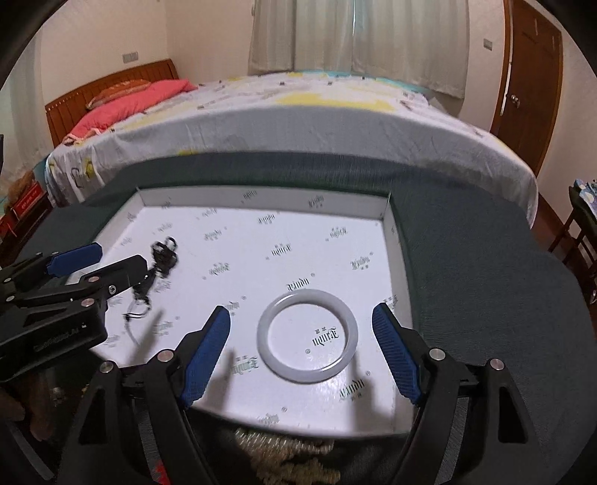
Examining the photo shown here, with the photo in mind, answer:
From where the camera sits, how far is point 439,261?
20.2cm

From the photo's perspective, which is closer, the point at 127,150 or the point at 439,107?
the point at 127,150

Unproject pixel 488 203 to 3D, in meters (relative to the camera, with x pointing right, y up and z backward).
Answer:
(0.333, 0.084, -0.299)

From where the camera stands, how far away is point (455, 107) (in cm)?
121.4

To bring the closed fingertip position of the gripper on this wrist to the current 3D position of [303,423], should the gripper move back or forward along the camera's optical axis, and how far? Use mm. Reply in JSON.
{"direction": "back", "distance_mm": 20}

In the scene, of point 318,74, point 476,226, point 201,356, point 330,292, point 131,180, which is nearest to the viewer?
point 201,356

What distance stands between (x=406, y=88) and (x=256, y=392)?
5.849 ft

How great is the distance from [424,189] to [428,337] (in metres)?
0.245

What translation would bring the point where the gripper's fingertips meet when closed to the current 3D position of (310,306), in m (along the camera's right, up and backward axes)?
(0.006, -0.005, -0.038)

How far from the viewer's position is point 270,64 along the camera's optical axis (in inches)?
50.87

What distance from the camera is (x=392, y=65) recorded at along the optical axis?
1.096m

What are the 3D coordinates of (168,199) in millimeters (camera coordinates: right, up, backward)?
(-173, 66, -256)

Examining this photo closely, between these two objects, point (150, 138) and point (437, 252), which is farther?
point (150, 138)

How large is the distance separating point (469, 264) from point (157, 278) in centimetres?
31.8

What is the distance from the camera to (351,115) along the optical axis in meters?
0.350

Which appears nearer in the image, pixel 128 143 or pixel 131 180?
pixel 131 180

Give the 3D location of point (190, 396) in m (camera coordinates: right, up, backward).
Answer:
(-0.037, -0.049, -0.059)

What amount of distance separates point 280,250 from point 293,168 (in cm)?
18.7

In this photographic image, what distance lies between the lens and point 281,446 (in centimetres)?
9.0

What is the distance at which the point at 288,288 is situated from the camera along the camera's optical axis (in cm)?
18.0

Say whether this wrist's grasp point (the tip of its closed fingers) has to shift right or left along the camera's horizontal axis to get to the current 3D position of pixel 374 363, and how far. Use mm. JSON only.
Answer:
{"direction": "right", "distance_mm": 48}

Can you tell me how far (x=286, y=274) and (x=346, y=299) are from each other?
0.175ft

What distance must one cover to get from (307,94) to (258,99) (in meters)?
0.125

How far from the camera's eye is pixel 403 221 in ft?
0.816

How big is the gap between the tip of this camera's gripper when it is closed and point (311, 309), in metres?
0.038

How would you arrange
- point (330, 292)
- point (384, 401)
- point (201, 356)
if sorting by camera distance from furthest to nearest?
point (330, 292), point (384, 401), point (201, 356)

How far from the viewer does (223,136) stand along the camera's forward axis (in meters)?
0.417
